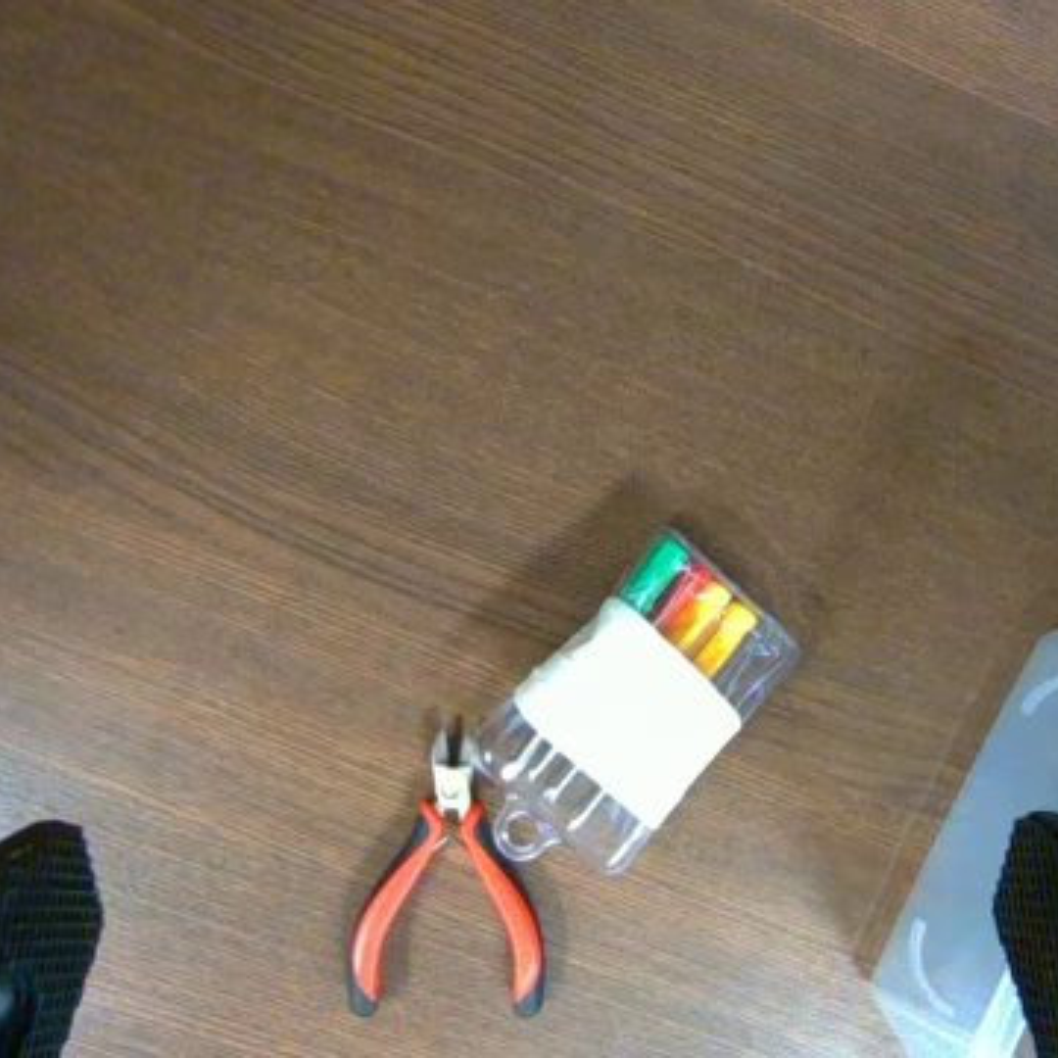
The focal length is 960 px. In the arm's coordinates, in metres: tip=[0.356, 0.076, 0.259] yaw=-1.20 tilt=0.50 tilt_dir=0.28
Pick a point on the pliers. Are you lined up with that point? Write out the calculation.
Pliers: pixel (451, 809)
Spot straight below the gripper: (517, 650)
Offset right in the picture ≈ -0.024 m
Offset up in the picture ≈ -0.058 m
Picture right, in the arm's axes = (cos(yaw), sin(yaw)) = (cos(-1.20), sin(-1.20)) = (0.362, -0.932)
Picture up, in the arm's axes = (-sin(yaw), cos(yaw)) = (0.932, 0.362)
Move = offset right * picture right + offset up * picture up = -0.024 * (0.362, -0.932) + (-0.058) * (0.932, 0.362) = (-0.063, 0.001) m
Goal = tip + move = (0.356, 0.076) + (-0.063, 0.001) = (0.293, 0.077) m
Distance to move = sqrt((-0.063)^2 + 0.001^2) = 0.063 m
Lined up (within 0.02 m)? 0.063 >= 0.02, so no
